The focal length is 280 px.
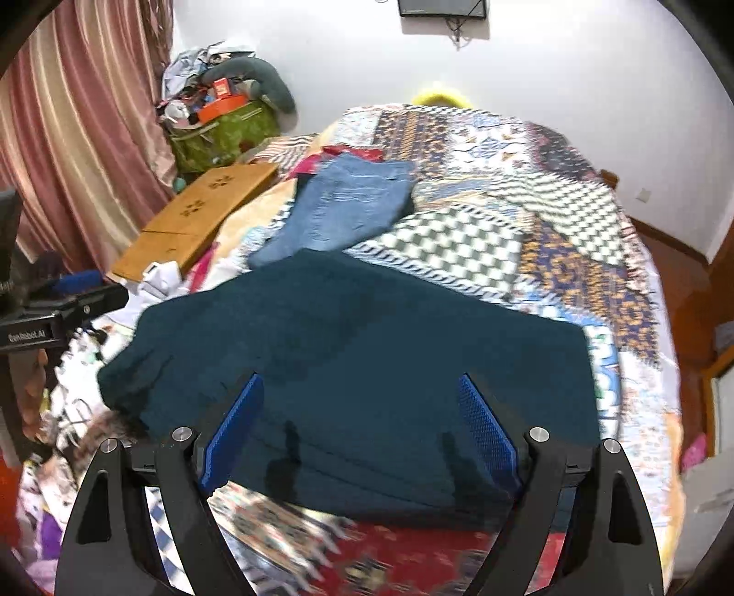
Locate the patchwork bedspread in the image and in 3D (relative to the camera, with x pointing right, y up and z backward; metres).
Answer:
(528, 239), at (0.218, 0.085, -0.314)

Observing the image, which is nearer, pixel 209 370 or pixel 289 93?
pixel 209 370

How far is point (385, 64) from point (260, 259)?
4.338 feet

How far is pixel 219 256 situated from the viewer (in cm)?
44.9

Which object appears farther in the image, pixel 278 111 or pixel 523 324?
pixel 278 111

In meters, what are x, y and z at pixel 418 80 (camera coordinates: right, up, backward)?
(0.295, 1.116, -1.064)

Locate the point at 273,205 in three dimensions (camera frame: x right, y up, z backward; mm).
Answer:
(-182, 211, -559)

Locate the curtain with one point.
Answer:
(78, 119)

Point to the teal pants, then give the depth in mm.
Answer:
(367,349), 209 mm

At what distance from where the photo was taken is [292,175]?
626 millimetres

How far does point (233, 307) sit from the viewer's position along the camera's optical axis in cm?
25.6

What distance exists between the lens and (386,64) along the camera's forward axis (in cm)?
104.0

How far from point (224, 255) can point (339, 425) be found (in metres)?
0.397

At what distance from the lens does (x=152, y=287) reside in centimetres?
46.5

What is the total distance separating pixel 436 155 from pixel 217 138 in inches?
50.00

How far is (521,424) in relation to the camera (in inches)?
2.79

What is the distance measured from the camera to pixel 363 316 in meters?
0.229

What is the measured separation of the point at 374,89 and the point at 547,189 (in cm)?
122.8

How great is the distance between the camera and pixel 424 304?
9.33 inches

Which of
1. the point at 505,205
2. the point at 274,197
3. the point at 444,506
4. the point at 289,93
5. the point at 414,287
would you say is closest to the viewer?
the point at 444,506
